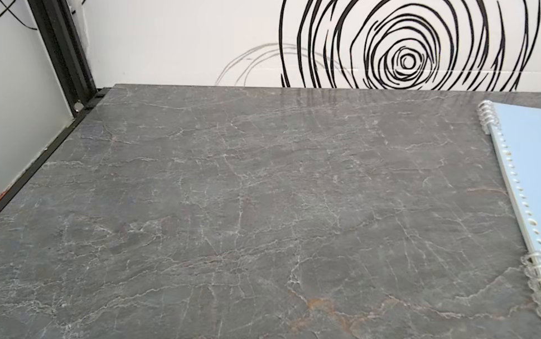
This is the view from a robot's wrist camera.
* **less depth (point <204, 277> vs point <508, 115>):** point <204, 277>
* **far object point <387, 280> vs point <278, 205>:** point <278, 205>
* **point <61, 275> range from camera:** 27 cm
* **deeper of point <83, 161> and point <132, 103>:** point <132, 103>
